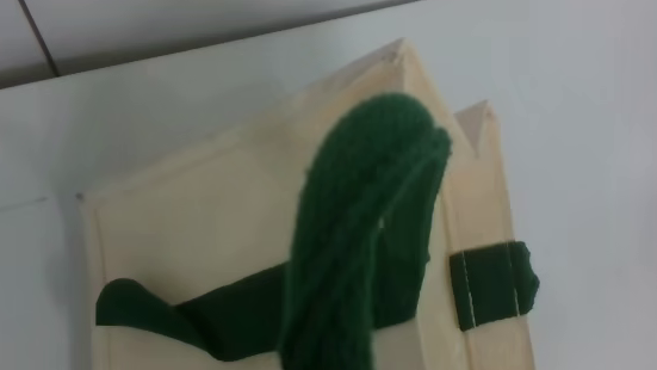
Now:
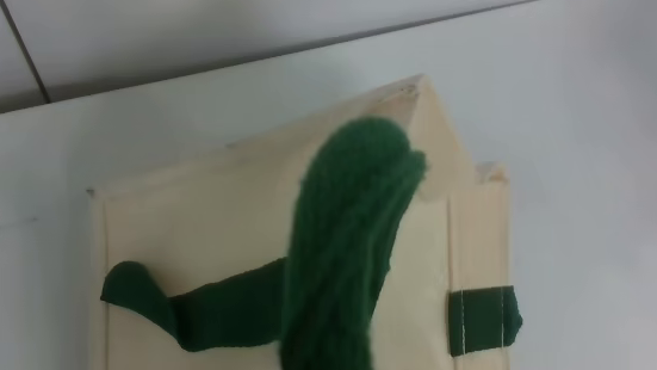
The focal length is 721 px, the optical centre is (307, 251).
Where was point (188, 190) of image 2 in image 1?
[202, 170]
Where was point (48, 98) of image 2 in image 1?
[56, 71]
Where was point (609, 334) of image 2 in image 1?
[642, 323]
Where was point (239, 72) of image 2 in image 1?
[255, 45]
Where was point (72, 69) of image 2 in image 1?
[80, 42]
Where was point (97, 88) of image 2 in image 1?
[106, 62]
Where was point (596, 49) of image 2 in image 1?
[633, 21]
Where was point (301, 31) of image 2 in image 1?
[320, 1]
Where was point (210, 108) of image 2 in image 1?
[224, 83]
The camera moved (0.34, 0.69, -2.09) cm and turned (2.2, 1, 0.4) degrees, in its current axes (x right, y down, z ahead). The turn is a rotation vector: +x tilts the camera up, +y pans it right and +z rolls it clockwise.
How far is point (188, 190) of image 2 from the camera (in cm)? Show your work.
Match in image 1: (202, 170)
Lens distortion: small
With the camera's turn undone = (202, 170) rotated by (-2.2, -1, -0.4) degrees = (189, 199)
Shift in y = 199 - 190 = 9 px, too small to triangulate
Estimated depth ≈ 45.5 cm
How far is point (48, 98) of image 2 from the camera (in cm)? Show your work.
Match in image 1: (56, 71)
Lens distortion: small
With the camera's turn undone = (56, 71) rotated by (-2.2, -1, -0.4) degrees = (43, 101)
Shift in x = 43 - 48 = -5 px, too small to triangulate
Estimated depth ≈ 53.5 cm
